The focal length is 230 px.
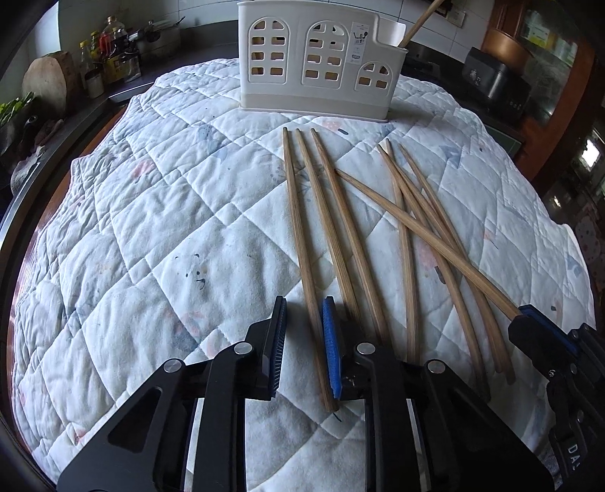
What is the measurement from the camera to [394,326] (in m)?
0.124

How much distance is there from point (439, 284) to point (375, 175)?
10.9 centimetres

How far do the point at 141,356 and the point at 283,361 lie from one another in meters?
0.084

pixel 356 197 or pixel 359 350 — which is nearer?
pixel 359 350

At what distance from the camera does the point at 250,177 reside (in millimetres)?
178

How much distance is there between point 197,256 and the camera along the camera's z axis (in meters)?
0.137

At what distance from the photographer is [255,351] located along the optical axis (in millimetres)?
76

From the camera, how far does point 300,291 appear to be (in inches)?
5.19

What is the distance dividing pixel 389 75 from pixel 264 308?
0.272 m

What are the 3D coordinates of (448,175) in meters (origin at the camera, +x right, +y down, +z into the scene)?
(0.160, -0.078, 0.217)

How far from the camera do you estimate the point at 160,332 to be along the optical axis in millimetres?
109

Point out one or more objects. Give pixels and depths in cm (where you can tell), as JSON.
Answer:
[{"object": "white quilted cloth", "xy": [151, 235], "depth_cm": 14.2}, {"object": "white utensil holder", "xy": [321, 61], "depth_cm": 19.1}, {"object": "wooden block", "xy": [49, 80]}]

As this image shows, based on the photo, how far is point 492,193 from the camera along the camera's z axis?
8.49 inches

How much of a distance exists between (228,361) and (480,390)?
0.513 feet

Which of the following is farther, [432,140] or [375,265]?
[432,140]

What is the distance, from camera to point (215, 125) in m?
0.223

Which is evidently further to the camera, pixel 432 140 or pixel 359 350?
pixel 432 140

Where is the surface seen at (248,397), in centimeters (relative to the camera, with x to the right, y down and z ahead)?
(-1.9, 5.1, 6.5)
